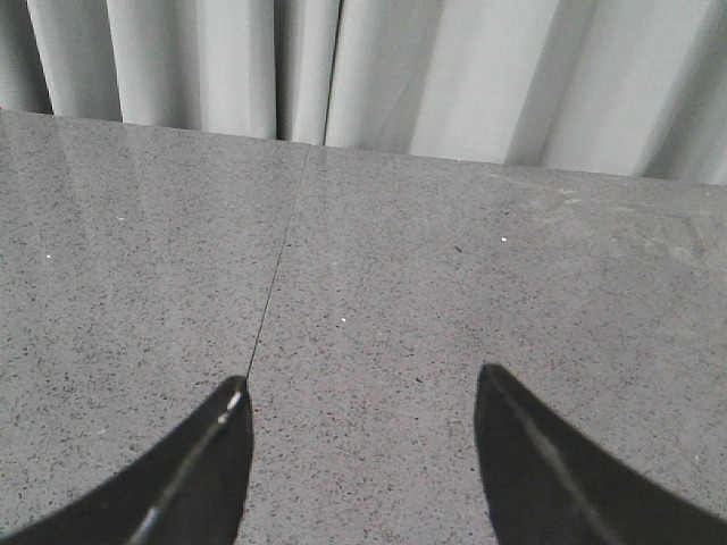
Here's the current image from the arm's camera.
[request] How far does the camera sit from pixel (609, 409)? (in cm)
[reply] 40.7 centimeters
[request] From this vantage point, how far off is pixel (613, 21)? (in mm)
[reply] 635 millimeters
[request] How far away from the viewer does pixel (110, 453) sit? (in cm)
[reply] 34.1 centimeters
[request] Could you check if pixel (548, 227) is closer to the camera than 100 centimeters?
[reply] yes
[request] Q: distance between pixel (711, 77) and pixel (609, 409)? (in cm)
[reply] 47.5 centimeters
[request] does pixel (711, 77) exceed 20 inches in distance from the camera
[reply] yes
